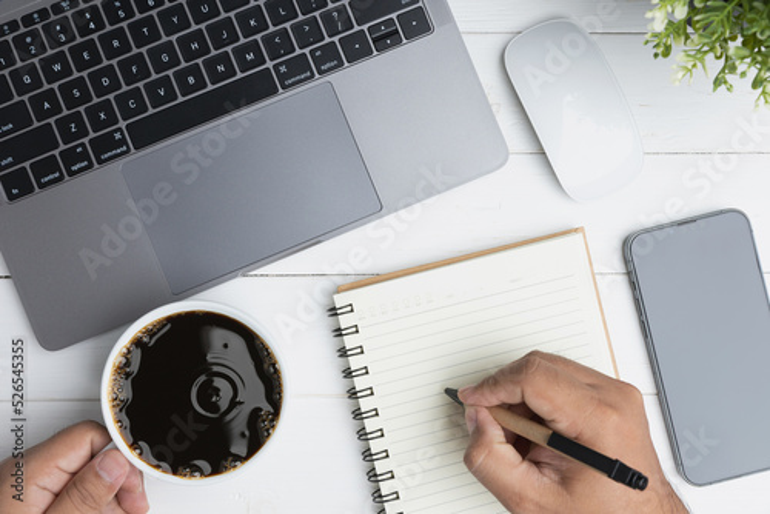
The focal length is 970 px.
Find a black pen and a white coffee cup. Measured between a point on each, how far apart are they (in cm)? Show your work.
Black pen: pixel (562, 445), depth ≈ 51.9 cm
White coffee cup: pixel (119, 356), depth ≈ 54.3 cm
Gap in the image plane ≈ 24.9 cm
Depth gap = 54.3 − 51.9 = 2.4 cm
Straight-line distance = √(gap in the image plane² + depth gap²) = √(24.9² + 2.4²) = 25.0 cm
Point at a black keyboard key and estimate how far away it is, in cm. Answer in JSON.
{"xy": [202, 108], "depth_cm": 57.5}
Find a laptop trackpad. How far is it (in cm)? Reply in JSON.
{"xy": [250, 186], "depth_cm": 58.1}
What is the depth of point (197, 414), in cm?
56.1
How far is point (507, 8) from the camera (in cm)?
61.7
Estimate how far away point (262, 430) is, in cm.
56.2
